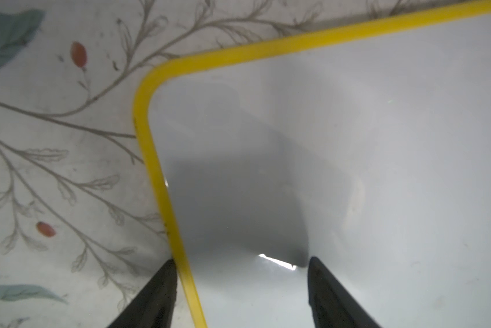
The lateral and vertical move bringing the gripper in line with the whiteboard at <342, 153> is 2 inches right and 2 inches up.
